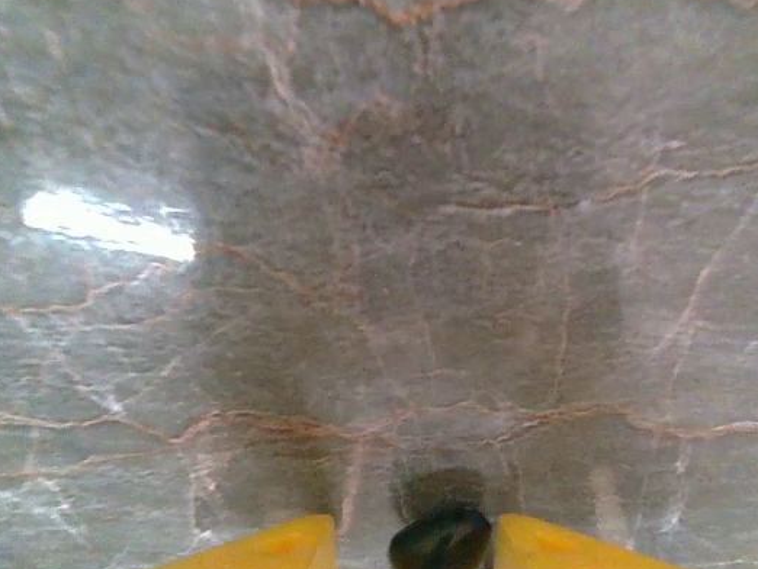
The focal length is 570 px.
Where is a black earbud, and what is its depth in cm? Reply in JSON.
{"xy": [440, 550], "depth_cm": 8.8}
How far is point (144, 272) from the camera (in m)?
0.064
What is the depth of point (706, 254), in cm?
6.4
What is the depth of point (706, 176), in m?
0.058
